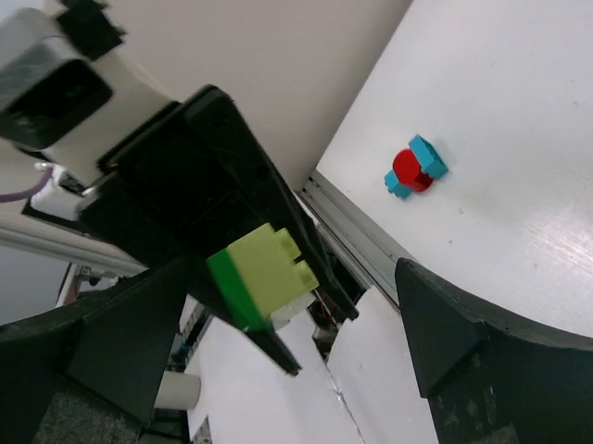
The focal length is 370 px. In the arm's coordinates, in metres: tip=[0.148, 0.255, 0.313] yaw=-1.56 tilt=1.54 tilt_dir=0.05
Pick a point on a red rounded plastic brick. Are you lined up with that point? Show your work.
Red rounded plastic brick: pixel (406, 166)
Spot straight below the gripper: (290, 266)
Gap right in the picture ≈ -0.103 m (measured parallel to the ground, though from here the point appears right of the landing spot)
Gap up in the picture ≈ 0.293 m
Picture right, in the arm's axes = (cos(yaw), sin(yaw)) = (cos(-1.56), sin(-1.56)) = (0.011, -1.000)
Picture up, in the arm's axes = (-sin(yaw), cos(yaw)) = (1.000, 0.011)
Move = gap right · picture right + gap up · picture up = -0.103 · (0.011, -1.000) + 0.293 · (1.000, 0.011) = (0.292, 0.106) m
New position = tip + move = (0.148, 0.255) + (0.292, 0.106) = (0.440, 0.361) m
Distance to move = √(0.292² + 0.106²) = 0.311 m
Lined up (within 0.02 m)? 0.311 ≥ 0.02, so no
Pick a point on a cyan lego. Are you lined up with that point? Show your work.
Cyan lego: pixel (431, 162)
Spot straight below the gripper: (290, 266)
Gap right in the picture ≈ -0.065 m (measured parallel to the ground, though from here the point appears right of the landing spot)
Gap up in the picture ≈ 0.272 m
Picture right, in the arm's axes = (cos(yaw), sin(yaw)) = (cos(-1.56), sin(-1.56)) = (0.011, -1.000)
Picture up, in the arm's axes = (-sin(yaw), cos(yaw)) = (1.000, 0.011)
Move = gap right · picture right + gap up · picture up = -0.065 · (0.011, -1.000) + 0.272 · (1.000, 0.011) = (0.271, 0.068) m
New position = tip + move = (0.148, 0.255) + (0.271, 0.068) = (0.419, 0.323) m
Distance to move = √(0.271² + 0.068²) = 0.279 m
Lined up (within 0.02 m)? 0.279 ≥ 0.02, so no
